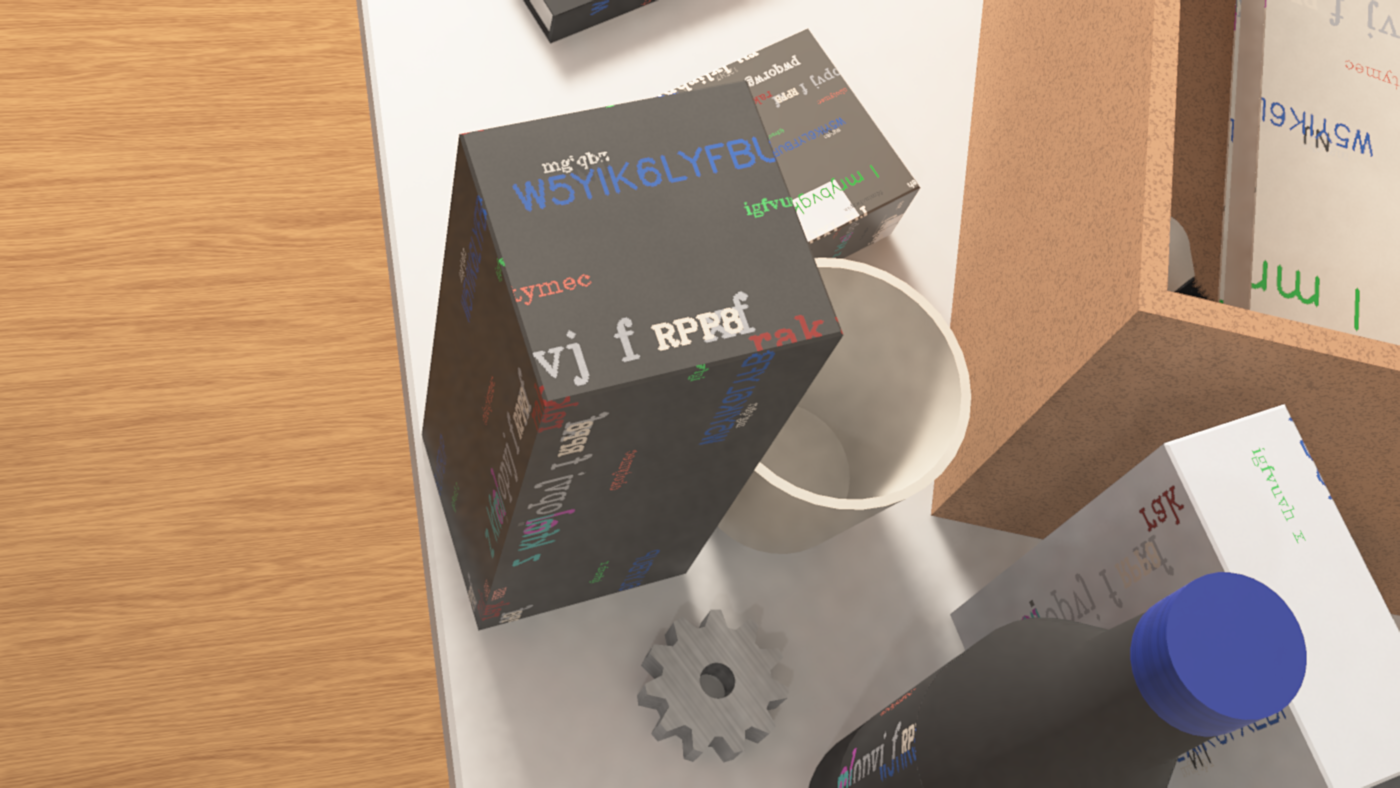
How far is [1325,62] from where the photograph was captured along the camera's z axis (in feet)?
1.921

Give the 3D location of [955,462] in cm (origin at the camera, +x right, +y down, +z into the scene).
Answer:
(8.6, 2.3, 57.7)

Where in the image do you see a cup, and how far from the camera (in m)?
(860, 418), 0.577 m

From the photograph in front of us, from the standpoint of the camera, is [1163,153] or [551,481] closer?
[551,481]

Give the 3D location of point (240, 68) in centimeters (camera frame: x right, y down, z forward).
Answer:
(-39.0, -27.6, 145.8)

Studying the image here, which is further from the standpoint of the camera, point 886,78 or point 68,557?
point 68,557

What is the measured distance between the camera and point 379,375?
54.28 inches

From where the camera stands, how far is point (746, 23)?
2.153 feet

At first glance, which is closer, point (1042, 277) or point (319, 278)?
point (1042, 277)

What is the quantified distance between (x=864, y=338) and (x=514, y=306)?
0.198 metres

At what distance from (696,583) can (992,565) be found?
0.104 meters

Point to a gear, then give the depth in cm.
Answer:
(703, 710), 53.5 cm

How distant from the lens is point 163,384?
1.342 meters

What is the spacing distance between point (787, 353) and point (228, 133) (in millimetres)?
1141

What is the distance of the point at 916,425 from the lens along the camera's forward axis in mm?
544

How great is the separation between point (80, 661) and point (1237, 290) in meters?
0.960

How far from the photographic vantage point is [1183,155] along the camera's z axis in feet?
2.194

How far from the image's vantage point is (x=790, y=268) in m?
0.394

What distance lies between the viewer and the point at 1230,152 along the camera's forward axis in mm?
584
